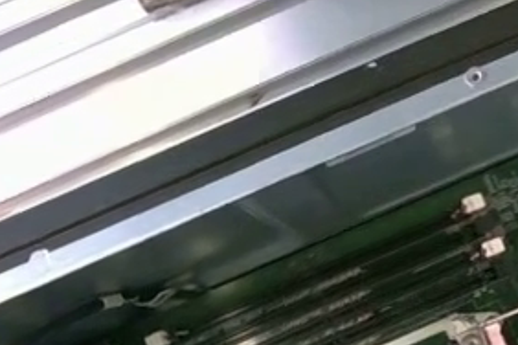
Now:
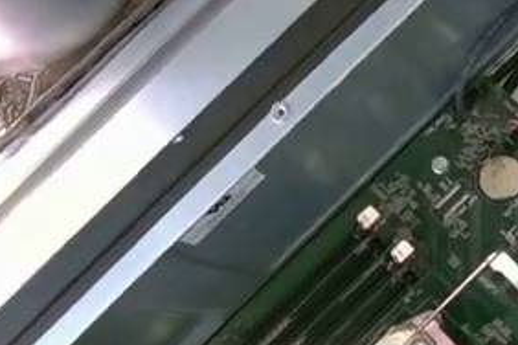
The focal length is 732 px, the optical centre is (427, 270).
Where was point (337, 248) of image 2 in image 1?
[430, 220]
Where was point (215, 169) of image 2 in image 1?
[394, 106]
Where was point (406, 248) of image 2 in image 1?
[498, 246]
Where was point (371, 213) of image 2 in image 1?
[478, 201]
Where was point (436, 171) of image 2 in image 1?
out of view
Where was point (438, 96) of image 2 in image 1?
out of view
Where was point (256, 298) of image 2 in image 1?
[337, 237]
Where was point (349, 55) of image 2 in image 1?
out of view
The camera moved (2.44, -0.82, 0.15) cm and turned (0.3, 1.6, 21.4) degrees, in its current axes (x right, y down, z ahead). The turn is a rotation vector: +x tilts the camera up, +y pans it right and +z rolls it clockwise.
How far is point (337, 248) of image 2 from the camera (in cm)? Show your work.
In image 1: (430, 220)
Lens distortion: small
With the camera's turn undone = (430, 220) rotated by (-0.3, -1.6, -21.4) degrees = (392, 230)
Shift in x = 392 - 337 = 55 px
Pixels from centre = 392 - 427 = -35 px
Depth = (focal length * move right - pixels from centre * move ahead) / shift = (732 * 2.44 - (-35) * 0.15) / 55 = (1786.08 - (-5.25)) / 55 = 1791.33 / 55 = 32.6 cm
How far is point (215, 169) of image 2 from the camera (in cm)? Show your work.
In image 1: (394, 106)
Lens distortion: small
With the camera's turn undone = (394, 106) rotated by (-0.3, -1.6, -21.4) degrees = (317, 137)
Shift in x = 317 - 215 = 102 px
Pixels from centre = 317 - 427 = -110 px
Depth = (focal length * move right - pixels from centre * move ahead) / shift = (732 * 2.44 - (-110) * 0.15) / 102 = (1786.08 - (-16.5)) / 102 = 1802.58 / 102 = 17.7 cm
